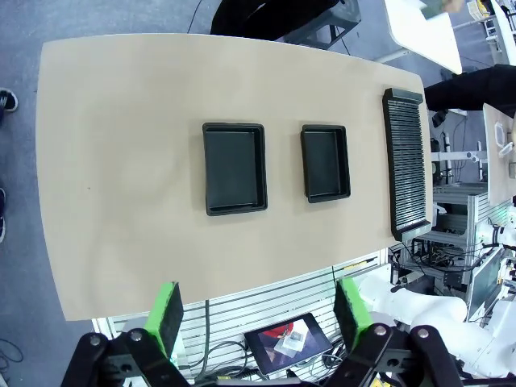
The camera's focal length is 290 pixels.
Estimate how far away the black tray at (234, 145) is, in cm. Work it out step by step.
Actual size ≈ 19.1 cm
Edges: (233, 123), (236, 212)
Apparent size = √((236 - 233)² + (212 - 123)²) = 89 px
Depth = focal length × actual size / apparent size = 290 × 19.1 / 89 = 62.2 cm
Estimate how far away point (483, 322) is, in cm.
161.7
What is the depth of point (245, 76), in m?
0.631
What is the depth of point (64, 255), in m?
0.489
